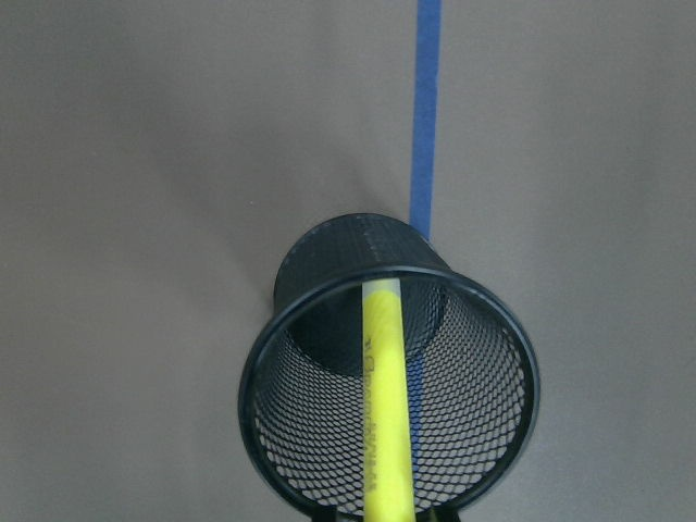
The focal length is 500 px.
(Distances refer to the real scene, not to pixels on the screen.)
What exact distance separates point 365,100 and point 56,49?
0.13m

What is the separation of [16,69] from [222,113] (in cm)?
8.2

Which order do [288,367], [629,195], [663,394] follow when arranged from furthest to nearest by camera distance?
[663,394] > [629,195] > [288,367]

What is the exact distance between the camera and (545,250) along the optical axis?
0.24 m

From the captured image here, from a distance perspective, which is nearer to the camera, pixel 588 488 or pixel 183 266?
pixel 183 266

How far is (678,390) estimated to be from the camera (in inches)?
10.63

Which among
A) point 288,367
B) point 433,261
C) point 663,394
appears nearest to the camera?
point 433,261

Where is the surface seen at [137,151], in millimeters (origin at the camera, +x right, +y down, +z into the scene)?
(-89, -47, 214)

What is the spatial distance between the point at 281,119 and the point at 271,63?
2.2cm

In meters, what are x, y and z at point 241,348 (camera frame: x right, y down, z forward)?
(-0.051, 0.041, 0.244)

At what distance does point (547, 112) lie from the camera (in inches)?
8.79

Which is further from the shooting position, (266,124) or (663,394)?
(663,394)

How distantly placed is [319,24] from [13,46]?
122 millimetres

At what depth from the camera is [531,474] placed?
0.912ft

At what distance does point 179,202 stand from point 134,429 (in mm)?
118

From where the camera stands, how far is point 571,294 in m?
0.25

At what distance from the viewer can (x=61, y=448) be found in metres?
0.25

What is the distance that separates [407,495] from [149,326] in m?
0.15

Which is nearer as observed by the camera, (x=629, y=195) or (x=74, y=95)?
(x=74, y=95)

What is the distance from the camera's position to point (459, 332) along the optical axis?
217 mm

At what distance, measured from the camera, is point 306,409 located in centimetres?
20.3

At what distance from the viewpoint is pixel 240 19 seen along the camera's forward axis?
0.20m

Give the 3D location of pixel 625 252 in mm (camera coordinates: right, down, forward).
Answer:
(135, -5, 245)
